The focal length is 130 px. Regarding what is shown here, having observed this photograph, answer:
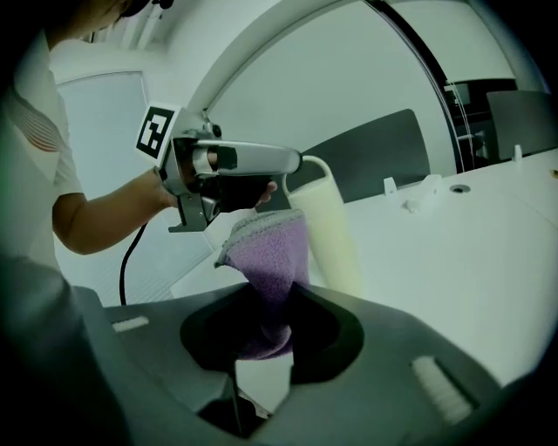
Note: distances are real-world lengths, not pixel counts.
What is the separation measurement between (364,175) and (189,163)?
50.6cm

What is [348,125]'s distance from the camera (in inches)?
19.10

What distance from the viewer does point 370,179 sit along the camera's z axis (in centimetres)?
40.3

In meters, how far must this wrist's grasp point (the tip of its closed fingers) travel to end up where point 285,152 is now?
0.118

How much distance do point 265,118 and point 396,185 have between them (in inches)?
28.70

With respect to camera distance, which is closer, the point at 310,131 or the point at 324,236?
the point at 324,236

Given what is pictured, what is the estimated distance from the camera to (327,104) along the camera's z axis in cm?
47.7

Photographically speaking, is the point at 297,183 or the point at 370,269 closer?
the point at 370,269

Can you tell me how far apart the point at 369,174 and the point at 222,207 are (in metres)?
0.481

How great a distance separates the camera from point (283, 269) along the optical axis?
9.0cm

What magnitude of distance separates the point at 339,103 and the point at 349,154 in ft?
1.024

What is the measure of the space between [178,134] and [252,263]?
15.5cm

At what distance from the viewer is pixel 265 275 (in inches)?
3.43

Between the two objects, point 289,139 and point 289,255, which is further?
point 289,139

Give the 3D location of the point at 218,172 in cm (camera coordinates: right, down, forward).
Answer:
(-5.8, -4.7, 12.0)

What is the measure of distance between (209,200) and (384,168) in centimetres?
51.6

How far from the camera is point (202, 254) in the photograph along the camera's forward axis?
745 millimetres

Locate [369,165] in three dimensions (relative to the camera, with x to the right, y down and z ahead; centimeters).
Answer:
(31.8, -18.9, 38.3)

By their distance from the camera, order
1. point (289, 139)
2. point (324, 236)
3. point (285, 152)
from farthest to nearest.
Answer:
point (289, 139) → point (324, 236) → point (285, 152)

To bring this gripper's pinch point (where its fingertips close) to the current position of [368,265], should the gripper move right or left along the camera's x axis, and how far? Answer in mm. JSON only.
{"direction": "right", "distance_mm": 177}

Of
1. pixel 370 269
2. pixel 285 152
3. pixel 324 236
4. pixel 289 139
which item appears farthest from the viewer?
pixel 289 139

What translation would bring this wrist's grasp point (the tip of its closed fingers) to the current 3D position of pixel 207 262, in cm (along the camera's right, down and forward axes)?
(-37.2, 17.7, 54.4)

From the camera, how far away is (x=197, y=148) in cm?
11.4

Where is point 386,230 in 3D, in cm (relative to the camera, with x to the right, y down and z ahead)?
(25.5, 2.3, 25.4)

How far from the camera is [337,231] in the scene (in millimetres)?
134

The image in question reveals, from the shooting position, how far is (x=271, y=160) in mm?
118

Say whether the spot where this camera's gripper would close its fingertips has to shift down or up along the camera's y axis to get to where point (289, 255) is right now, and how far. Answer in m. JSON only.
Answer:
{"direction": "up", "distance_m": 0.028}
